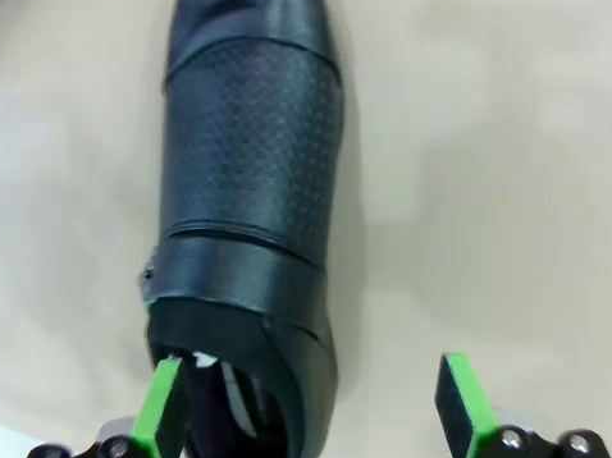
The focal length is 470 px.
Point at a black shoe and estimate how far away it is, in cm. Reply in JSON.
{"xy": [254, 119], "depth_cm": 16.5}
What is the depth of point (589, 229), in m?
0.197
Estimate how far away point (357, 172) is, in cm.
21.9
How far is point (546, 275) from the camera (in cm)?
21.1
